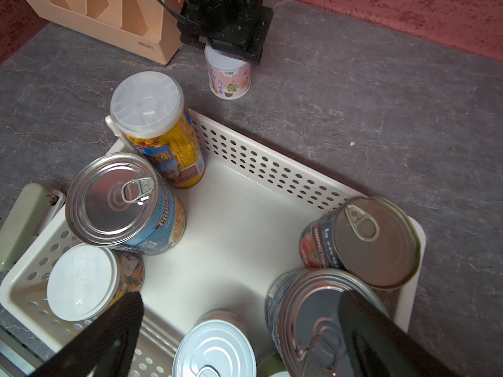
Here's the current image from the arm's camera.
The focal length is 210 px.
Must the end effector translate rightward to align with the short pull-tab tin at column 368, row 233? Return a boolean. true
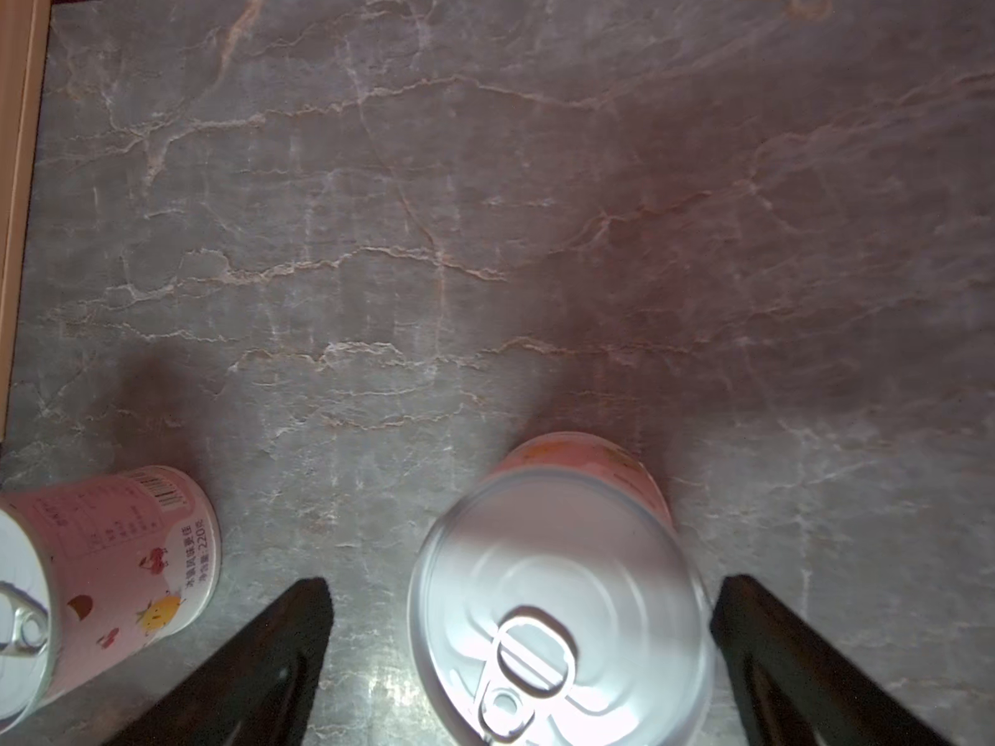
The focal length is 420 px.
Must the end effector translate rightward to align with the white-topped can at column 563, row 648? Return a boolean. true
